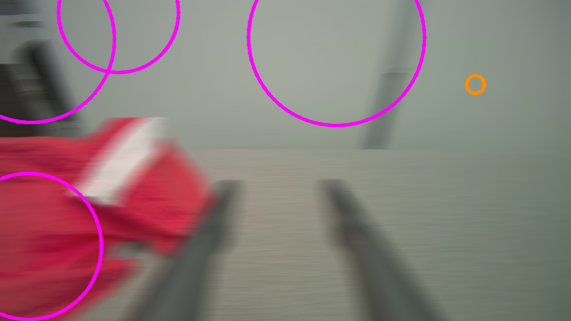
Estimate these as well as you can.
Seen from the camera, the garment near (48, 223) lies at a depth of 0.185 m.
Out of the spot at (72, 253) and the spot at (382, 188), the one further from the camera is the spot at (382, 188).
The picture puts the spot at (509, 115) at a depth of 0.732 m.
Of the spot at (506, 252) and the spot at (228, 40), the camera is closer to the spot at (506, 252).
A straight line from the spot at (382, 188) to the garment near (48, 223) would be 0.384 m long.
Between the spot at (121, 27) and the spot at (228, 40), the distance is 0.287 m.
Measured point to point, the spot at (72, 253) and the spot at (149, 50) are 0.616 m apart.
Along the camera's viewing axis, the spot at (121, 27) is 0.564 m out.
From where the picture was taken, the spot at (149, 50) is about 0.599 m away.
